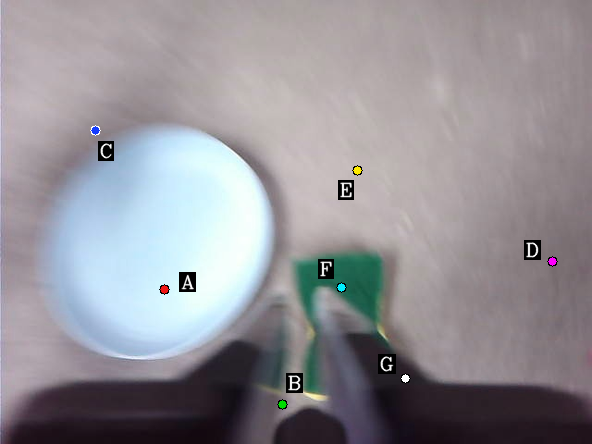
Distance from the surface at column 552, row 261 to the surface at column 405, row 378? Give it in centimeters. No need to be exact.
29 cm.
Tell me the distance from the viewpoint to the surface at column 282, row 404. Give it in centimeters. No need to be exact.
32 cm.
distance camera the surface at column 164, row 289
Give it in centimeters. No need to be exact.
36 cm.
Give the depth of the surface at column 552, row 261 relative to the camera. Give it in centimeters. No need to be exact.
32 cm.
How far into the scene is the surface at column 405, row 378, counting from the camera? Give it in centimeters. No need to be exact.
8 cm.
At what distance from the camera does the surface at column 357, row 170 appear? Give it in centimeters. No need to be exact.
37 cm.
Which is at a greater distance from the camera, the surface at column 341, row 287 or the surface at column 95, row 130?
The surface at column 95, row 130.
